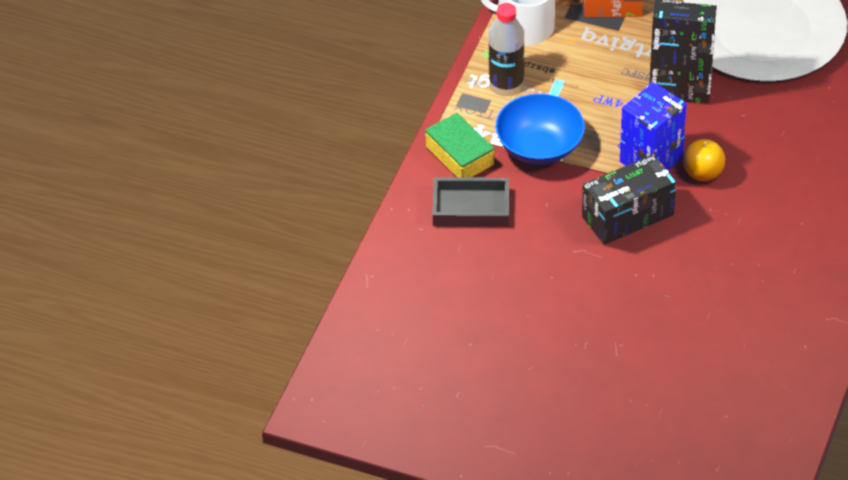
Distance of the surface at <392, 305> from the lens (metres)? Return JSON.
=> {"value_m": 4.36}
The surface at <819, 61> closer than 8 m to the lens? Return JSON.
=> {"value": true}
How far is the surface at <477, 220> from the surface at <763, 58> (metres)? Return JSON.
=> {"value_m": 0.56}
Is the tray at <470, 201> less than 7.7 m away from where the picture was taken? Return JSON.
=> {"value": true}
For the surface at <160, 445> and the box at <653, 127>, whose distance to the camera is larger? Return JSON.
=> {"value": "surface at <160, 445>"}
Report the depth value at the plate at <775, 36>. Give it in metres. Return JSON.
=> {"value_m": 4.69}
How far is the surface at <763, 58> from where the picture was taken (metres)? Return JSON.
=> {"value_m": 4.66}
Need depth of the surface at <738, 22> from the camera. Give it in metres. Return JSON.
=> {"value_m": 4.72}
